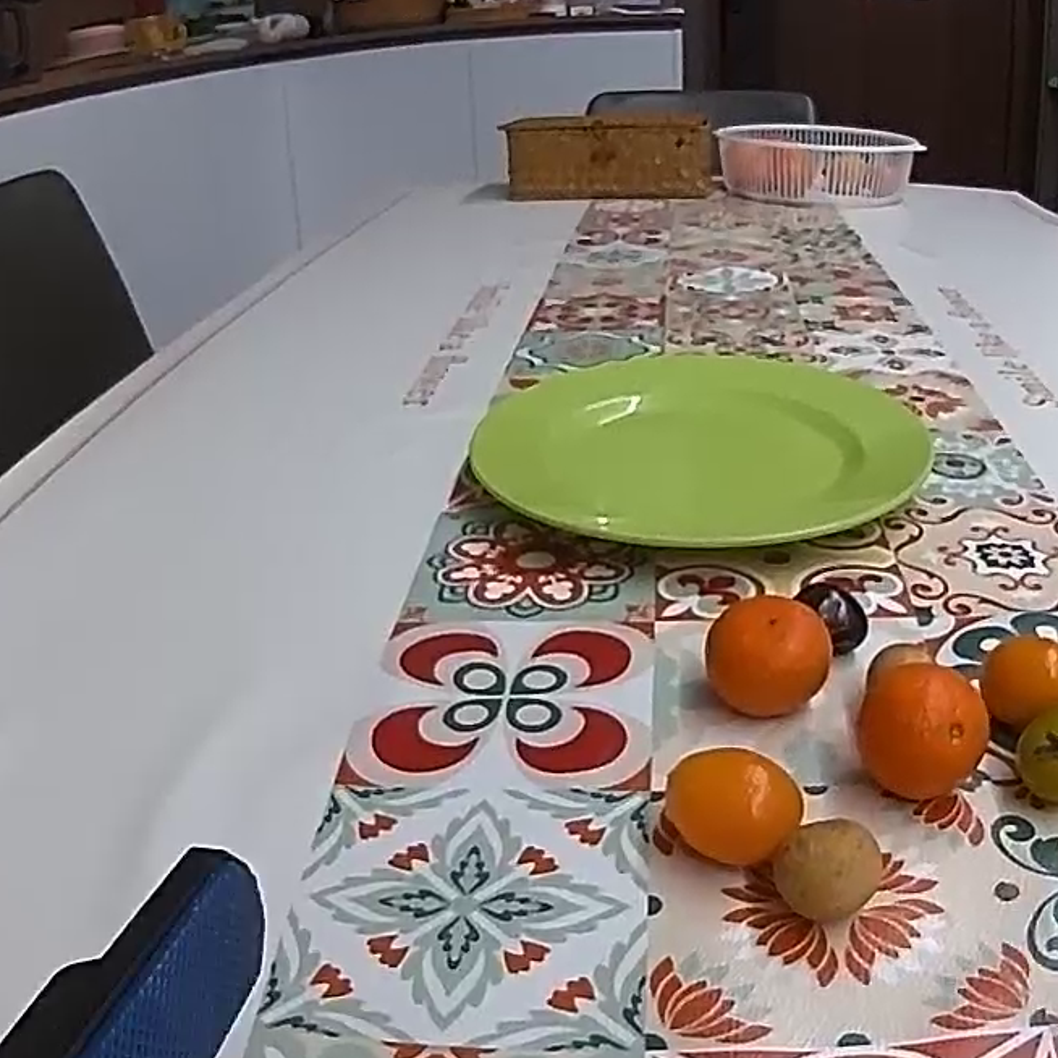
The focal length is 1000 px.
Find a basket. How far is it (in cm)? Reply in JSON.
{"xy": [793, 165], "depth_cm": 113.5}
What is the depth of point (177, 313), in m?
1.536
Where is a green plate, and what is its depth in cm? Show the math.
Position in the image: (677, 450)
Edges: (471, 452), (931, 452)
Size in the image = 931 − 471 = 460 px
True size ≈ 21.8 cm
Depth = focal length × true size ÷ size in the image = 1000 × 21.8 ÷ 460 = 47.4 cm
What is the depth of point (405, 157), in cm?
202.8
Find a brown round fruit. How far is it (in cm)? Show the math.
Position in the image: (829, 866)
Edges: (791, 906), (867, 830)
Size in the image = √((867 − 791)² + (906 − 830)²) = 107 px
True size ≈ 2.8 cm
Depth = focal length × true size ÷ size in the image = 1000 × 2.8 ÷ 107 = 26.2 cm
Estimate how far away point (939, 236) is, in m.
1.003
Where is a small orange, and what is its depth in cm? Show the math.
Position in the image: (765, 647)
Edges: (706, 655), (832, 655)
Size in the image = 832 − 706 = 126 px
True size ≈ 4.0 cm
Depth = focal length × true size ÷ size in the image = 1000 × 4.0 ÷ 126 = 31.7 cm
